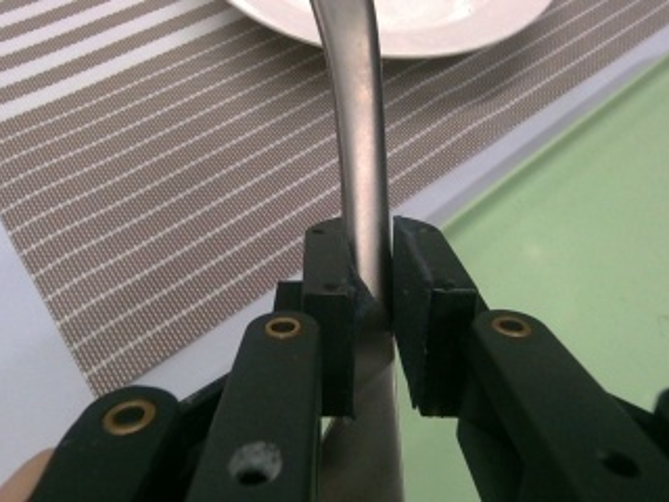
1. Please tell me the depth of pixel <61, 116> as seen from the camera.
22.7 centimetres.
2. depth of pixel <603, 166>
23.4 centimetres.
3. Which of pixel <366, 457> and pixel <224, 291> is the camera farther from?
Pixel <224, 291>.
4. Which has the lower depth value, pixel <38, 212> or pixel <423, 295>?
Pixel <423, 295>.
